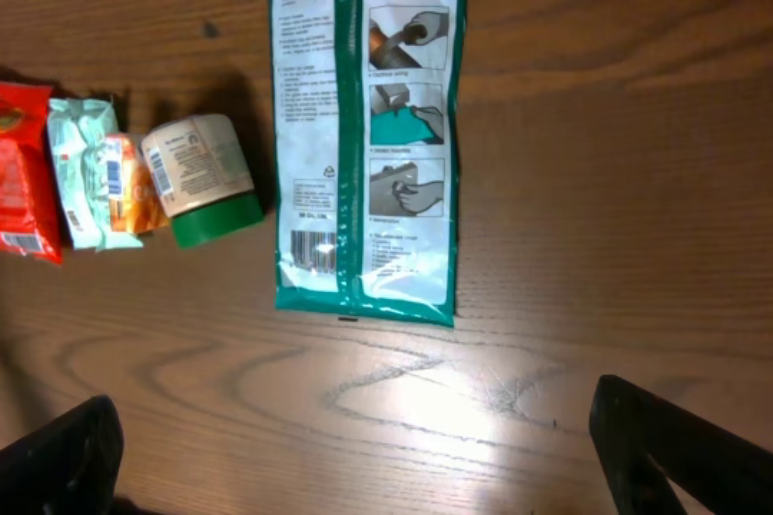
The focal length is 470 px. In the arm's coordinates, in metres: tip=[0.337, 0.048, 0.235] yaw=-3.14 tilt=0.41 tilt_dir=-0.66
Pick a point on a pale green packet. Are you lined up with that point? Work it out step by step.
Pale green packet: pixel (82, 119)
Spot straight below the gripper: (460, 245)
Error right in the picture ≈ -0.304 m
Error up in the picture ≈ 0.092 m
Picture right, in the arm's axes = (cos(yaw), sin(yaw)) = (cos(-3.14), sin(-3.14)) = (-1.000, -0.002)
Picture up, in the arm's axes = (-sin(yaw), cos(yaw)) = (0.002, -1.000)
Move = error right * picture right + error up * picture up = -0.304 * (-1.000, -0.002) + 0.092 * (0.002, -1.000) = (0.304, -0.091) m
Goal = tip + move = (0.337, 0.048) + (0.304, -0.091) = (0.641, -0.043) m
Distance to move = sqrt(0.304^2 + (-0.091)^2) = 0.317 m
Lined up (within 0.02 m)? 0.317 >= 0.02, so no
